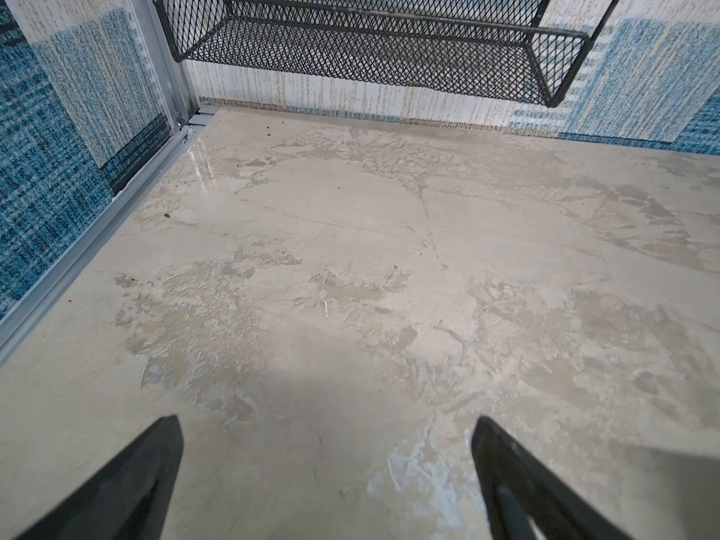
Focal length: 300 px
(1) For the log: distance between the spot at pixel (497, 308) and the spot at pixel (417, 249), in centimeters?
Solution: About 6.9 cm.
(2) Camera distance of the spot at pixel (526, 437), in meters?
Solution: About 0.176 m.
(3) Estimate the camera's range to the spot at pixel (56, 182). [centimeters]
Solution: About 24.9 cm.
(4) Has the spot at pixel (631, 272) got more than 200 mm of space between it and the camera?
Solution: Yes.
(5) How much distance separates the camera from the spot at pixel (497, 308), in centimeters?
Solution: About 22.5 cm.
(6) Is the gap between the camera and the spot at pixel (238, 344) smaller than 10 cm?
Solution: No.
